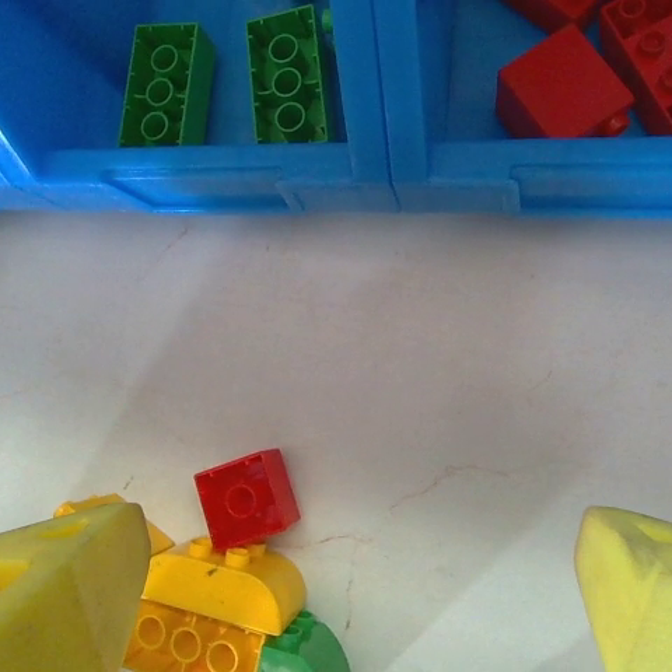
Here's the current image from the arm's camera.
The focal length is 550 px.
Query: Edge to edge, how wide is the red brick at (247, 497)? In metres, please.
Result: roughly 0.036m
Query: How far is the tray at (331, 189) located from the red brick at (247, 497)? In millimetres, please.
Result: Roughly 123mm in a straight line.
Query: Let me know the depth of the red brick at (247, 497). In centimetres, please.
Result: 21.7cm, roughly.
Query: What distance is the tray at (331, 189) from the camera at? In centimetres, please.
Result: Maybe 19.5cm.
